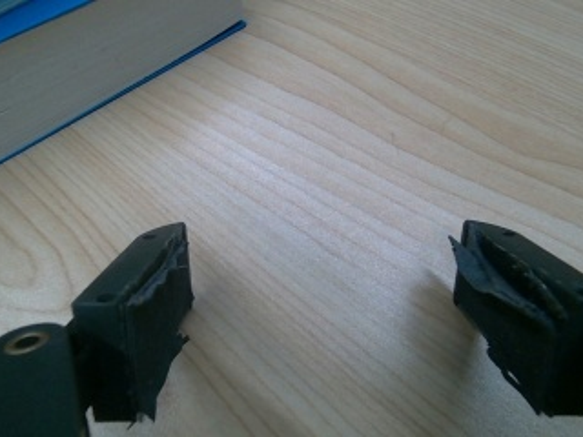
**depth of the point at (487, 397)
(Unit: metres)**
0.093 metres

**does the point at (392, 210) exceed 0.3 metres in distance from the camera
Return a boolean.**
false

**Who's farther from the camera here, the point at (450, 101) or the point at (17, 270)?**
the point at (450, 101)

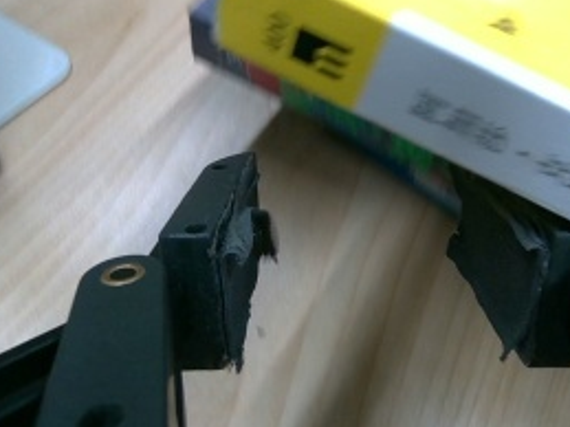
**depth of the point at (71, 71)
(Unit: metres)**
0.177 metres

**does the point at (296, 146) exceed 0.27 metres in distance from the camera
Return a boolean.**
false

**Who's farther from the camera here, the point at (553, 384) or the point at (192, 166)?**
the point at (192, 166)

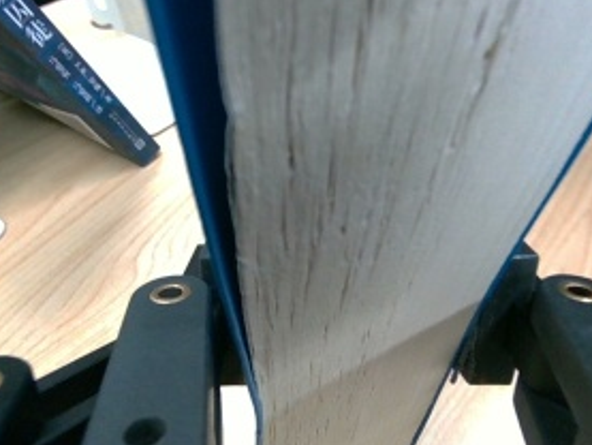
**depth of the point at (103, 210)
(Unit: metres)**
0.240 metres

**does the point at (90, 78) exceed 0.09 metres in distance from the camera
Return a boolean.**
true

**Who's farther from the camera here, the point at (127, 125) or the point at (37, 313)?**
the point at (127, 125)

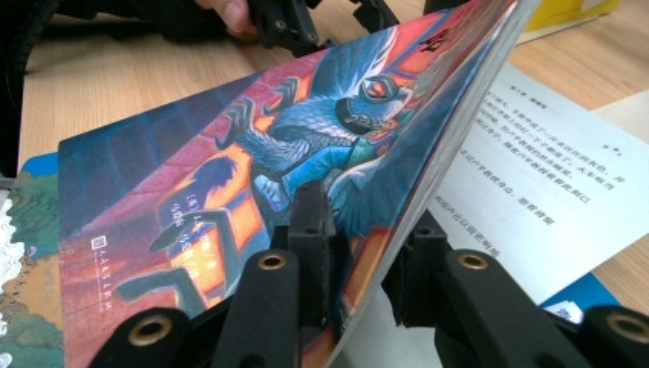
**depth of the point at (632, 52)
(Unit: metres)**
0.268 metres

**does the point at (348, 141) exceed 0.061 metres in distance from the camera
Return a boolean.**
true

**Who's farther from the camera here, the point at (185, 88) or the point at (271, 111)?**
the point at (185, 88)

